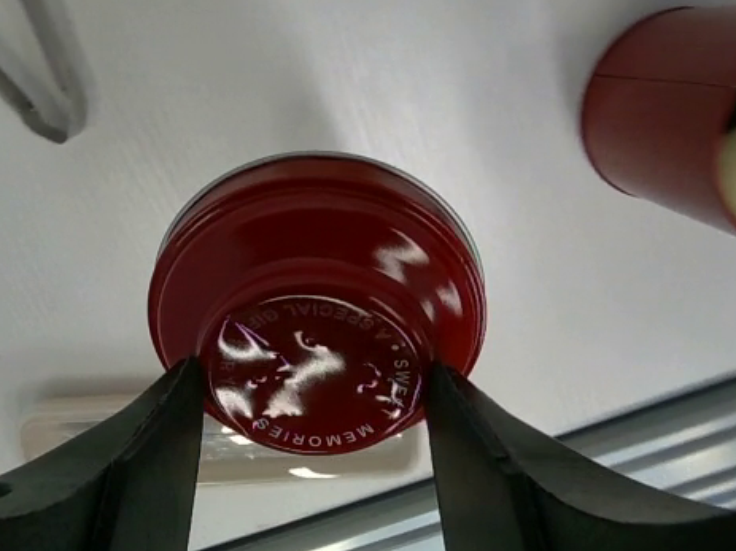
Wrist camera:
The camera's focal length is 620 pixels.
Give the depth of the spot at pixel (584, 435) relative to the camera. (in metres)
About 0.365 m.
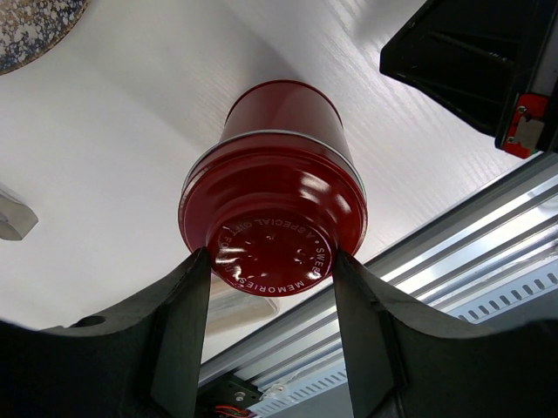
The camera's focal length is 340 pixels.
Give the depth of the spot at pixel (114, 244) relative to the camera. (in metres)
About 0.311 m.
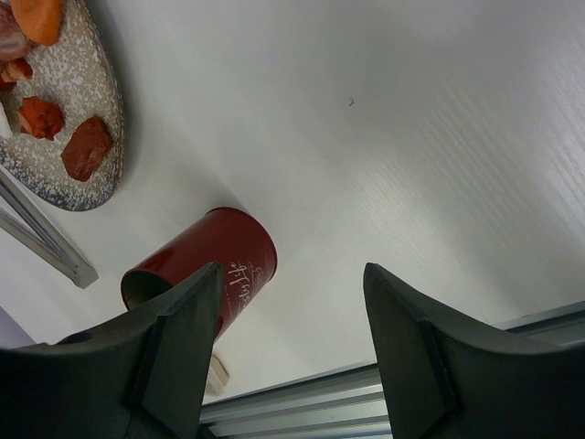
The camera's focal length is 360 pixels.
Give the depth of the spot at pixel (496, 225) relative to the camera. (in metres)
About 0.223 m.
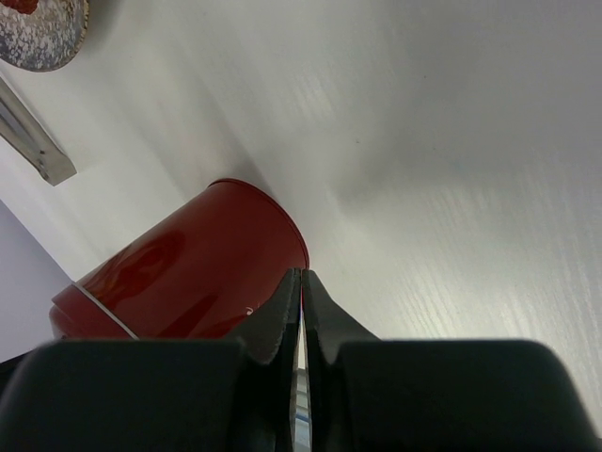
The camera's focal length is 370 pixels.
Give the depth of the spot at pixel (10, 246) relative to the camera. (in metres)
About 0.678 m.
